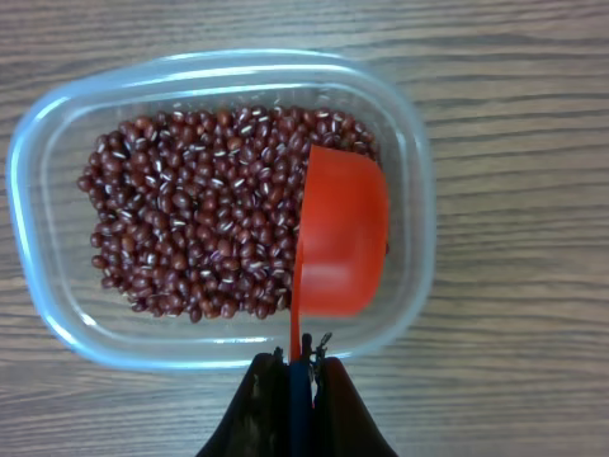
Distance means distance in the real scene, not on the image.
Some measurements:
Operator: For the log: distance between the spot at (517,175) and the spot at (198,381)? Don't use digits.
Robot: Twenty-two centimetres
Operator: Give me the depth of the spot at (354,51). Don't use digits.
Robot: Twenty-one centimetres
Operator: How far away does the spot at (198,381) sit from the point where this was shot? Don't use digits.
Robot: Twenty-five centimetres
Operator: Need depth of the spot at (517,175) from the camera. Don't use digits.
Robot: Twenty-two centimetres
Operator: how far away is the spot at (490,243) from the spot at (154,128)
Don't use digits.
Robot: Eighteen centimetres
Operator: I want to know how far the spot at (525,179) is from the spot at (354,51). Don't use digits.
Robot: Eleven centimetres
